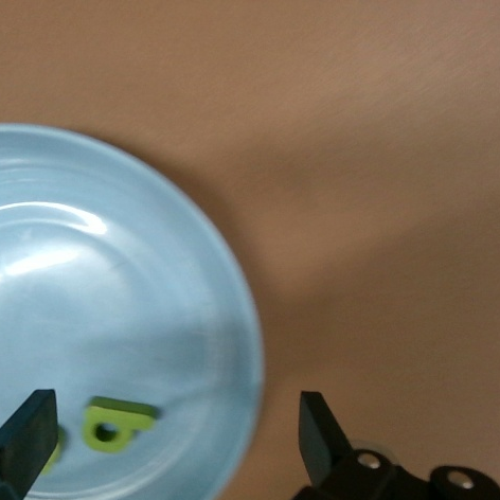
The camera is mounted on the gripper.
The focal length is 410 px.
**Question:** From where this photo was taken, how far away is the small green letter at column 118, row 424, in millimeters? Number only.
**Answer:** 190

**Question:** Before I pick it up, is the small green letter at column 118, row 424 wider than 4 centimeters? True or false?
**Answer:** false

